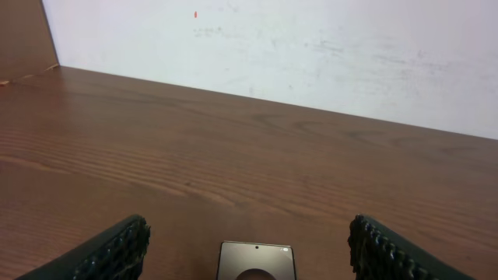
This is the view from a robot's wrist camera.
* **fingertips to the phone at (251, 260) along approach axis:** 9.9 cm
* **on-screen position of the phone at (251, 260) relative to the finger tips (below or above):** below
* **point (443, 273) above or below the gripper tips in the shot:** below
